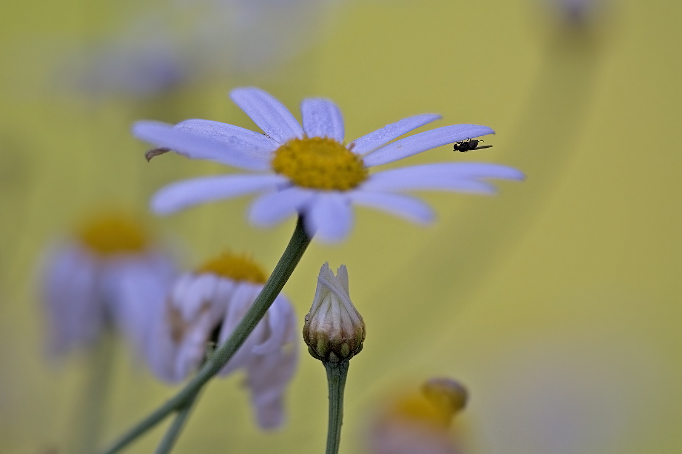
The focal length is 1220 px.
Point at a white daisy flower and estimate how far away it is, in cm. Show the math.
Location: (315, 163)
Edge pixels: (151, 155), (522, 174)
Span in pixels = √((522 − 151)² + (174 − 155)²) = 371 px
Physical span ≈ 3.5 cm
Distance from the camera = focal length × physical span ÷ span in pixels = 1220 × 3.5 ÷ 371 = 11.5 cm
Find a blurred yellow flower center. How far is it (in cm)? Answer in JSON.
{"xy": [319, 164], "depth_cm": 11.8}
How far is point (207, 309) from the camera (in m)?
0.150
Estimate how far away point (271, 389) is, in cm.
14.8
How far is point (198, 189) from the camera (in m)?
0.104
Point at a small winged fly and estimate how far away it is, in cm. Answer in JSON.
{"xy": [468, 146], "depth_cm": 14.0}
